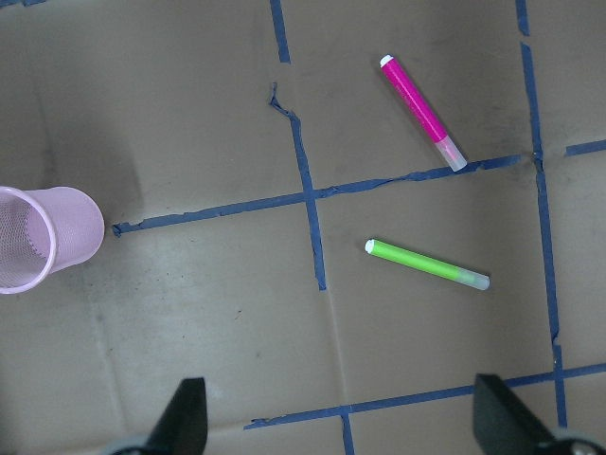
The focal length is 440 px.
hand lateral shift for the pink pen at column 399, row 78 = 3 in to the right.
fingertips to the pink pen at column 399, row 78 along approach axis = 11 in.
